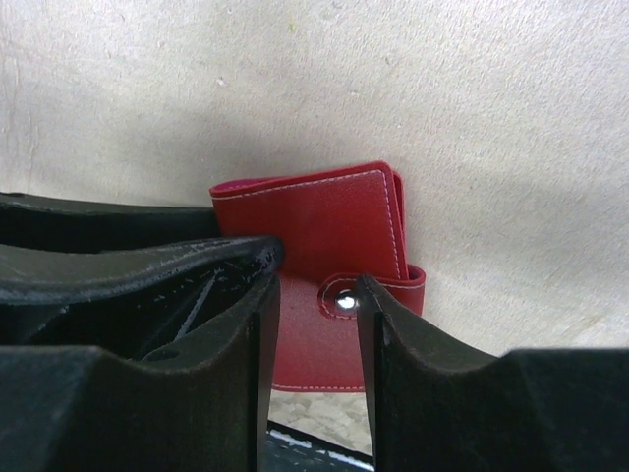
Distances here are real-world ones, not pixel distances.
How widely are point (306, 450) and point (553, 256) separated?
0.179m

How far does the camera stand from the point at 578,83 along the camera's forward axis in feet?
0.403

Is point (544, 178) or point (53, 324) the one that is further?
point (544, 178)

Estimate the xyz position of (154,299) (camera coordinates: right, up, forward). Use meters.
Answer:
(-0.048, -0.017, 0.110)

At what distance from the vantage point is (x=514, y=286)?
15.9 cm

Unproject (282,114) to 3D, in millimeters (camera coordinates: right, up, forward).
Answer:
(-15, 49, 148)

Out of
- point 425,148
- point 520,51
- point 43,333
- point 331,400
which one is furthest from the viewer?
point 331,400

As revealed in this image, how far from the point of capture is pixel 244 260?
5.36 inches

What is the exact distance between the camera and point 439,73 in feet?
0.427

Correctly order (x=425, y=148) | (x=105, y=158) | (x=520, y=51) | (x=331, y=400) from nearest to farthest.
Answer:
(x=520, y=51) < (x=425, y=148) < (x=105, y=158) < (x=331, y=400)

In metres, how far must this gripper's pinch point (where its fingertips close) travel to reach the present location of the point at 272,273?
0.019

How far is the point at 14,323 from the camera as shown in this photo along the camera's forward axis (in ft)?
0.253

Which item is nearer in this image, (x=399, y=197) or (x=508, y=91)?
(x=508, y=91)

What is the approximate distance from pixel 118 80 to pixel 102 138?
2.8 centimetres

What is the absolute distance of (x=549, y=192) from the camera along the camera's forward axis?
0.140 m

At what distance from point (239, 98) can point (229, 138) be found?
1.7 centimetres

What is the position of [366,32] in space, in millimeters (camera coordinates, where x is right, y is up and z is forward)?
(15, 70, 130)

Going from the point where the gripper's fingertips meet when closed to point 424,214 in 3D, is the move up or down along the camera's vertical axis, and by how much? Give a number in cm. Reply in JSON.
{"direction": "up", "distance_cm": 2.6}

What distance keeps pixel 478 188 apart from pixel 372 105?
5.0cm

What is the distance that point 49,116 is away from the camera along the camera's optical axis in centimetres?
17.1

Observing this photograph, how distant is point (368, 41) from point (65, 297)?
0.117m

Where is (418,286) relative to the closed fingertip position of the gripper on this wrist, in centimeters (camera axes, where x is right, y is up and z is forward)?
(4.0, -0.2, 0.3)

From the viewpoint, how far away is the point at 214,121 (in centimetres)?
15.5

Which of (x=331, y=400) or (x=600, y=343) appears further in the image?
(x=331, y=400)

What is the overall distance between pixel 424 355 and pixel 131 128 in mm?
153

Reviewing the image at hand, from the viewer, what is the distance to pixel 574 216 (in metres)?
0.142

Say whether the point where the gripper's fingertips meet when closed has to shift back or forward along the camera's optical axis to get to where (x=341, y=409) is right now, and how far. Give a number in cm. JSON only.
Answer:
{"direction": "forward", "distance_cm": 6.6}
